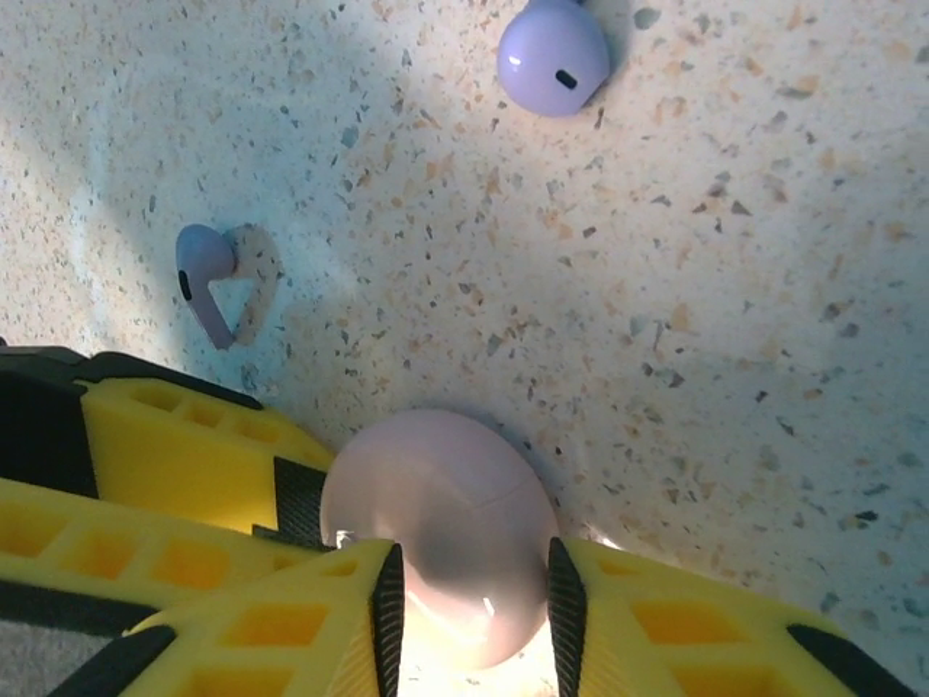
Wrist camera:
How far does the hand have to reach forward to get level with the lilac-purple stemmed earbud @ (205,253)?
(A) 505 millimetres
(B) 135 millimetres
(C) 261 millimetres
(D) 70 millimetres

(D)

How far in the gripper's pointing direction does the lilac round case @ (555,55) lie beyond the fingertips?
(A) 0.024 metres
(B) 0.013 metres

(A)

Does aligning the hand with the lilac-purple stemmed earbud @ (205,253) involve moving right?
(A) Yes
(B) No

(B)

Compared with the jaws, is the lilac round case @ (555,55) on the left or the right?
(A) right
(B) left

(A)

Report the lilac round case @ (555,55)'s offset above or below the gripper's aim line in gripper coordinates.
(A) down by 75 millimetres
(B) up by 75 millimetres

(B)

